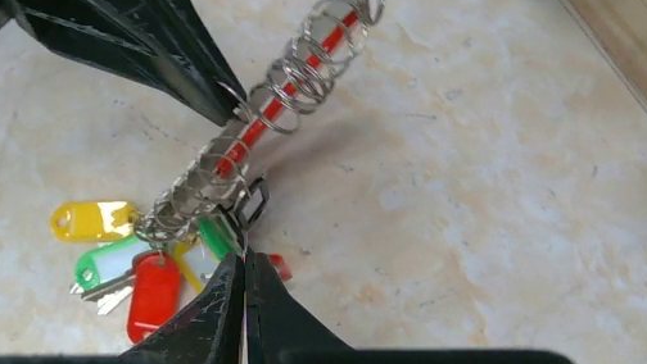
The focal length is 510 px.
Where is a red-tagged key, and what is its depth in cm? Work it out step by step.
Location: (157, 277)
Endpoints: (131, 295), (178, 301)
Apparent size = √((178 - 131)² + (301 - 295)²) = 47 px
Physical size ≈ 2.4 cm
Distance = focal length × physical size / apparent size = 510 × 2.4 / 47 = 26.0 cm
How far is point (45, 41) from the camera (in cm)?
18.7
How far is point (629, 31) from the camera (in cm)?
28.3
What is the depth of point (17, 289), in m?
0.27
